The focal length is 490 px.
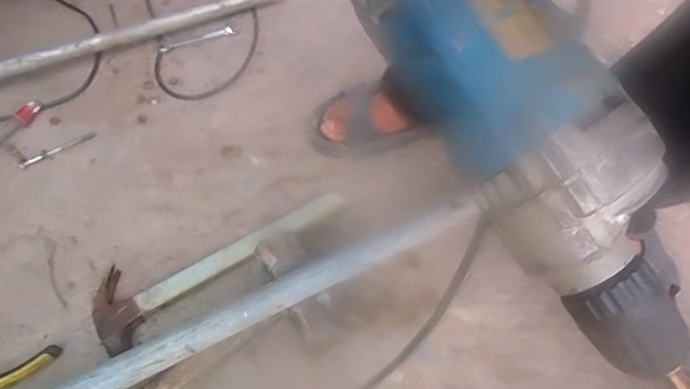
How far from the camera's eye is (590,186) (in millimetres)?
197

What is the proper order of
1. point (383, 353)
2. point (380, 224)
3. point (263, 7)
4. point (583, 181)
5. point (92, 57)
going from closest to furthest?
1. point (583, 181)
2. point (383, 353)
3. point (380, 224)
4. point (92, 57)
5. point (263, 7)

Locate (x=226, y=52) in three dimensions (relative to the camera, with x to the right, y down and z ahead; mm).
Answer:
(-210, -250, 864)

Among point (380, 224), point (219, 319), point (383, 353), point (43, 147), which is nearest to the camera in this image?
point (219, 319)

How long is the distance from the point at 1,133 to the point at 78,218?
225 millimetres

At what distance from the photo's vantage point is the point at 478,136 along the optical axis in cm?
21.2

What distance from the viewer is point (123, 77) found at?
0.83 meters

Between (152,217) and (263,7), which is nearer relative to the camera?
(152,217)

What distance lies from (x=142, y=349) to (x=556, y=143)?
1.438ft

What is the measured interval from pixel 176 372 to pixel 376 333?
227 millimetres

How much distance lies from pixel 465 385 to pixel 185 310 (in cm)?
33.7

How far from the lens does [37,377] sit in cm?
53.6

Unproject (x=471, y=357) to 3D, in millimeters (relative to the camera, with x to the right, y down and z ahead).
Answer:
(146, 188, 566)

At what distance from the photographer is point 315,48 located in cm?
86.0

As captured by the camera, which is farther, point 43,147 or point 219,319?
point 43,147

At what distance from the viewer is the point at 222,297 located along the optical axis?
0.59 m

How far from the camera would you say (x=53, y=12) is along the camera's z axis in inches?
37.74

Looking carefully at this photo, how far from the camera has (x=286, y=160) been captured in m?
0.72

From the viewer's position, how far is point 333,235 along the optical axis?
62.1cm

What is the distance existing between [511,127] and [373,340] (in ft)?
1.41

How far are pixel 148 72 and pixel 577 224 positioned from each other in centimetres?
79.6

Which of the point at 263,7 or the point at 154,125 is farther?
the point at 263,7

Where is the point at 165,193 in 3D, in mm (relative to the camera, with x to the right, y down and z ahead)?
(-251, -1, 685)
